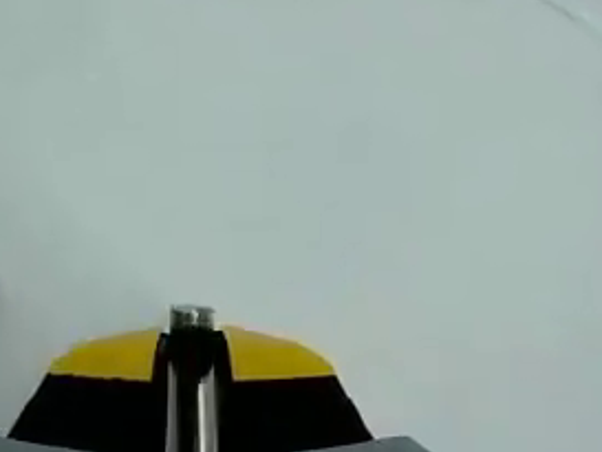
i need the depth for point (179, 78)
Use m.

0.201 m

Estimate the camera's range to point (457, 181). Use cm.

19.9 cm

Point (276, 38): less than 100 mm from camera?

no

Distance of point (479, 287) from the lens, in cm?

17.7 cm

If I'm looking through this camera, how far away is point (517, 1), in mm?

288 mm

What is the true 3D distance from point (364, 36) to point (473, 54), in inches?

2.7 in

